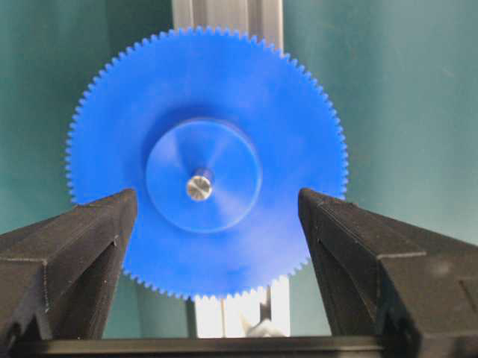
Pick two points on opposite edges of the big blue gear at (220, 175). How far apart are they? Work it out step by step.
True size ≈ 15.7 cm
Edges: (126, 50), (293, 271)
Size in the image = sqrt((293 - 126)^2 + (271 - 50)^2) = 277 px
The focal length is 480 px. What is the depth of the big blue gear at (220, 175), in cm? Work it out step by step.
Distance = focal length * true size / size in the image = 480 * 15.7 / 277 = 27.2 cm
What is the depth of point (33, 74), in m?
0.314
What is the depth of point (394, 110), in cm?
31.1
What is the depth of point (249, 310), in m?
0.321
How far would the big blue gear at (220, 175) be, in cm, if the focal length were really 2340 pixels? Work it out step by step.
Distance = focal length * true size / size in the image = 2340 * 15.7 / 277 = 132.6 cm
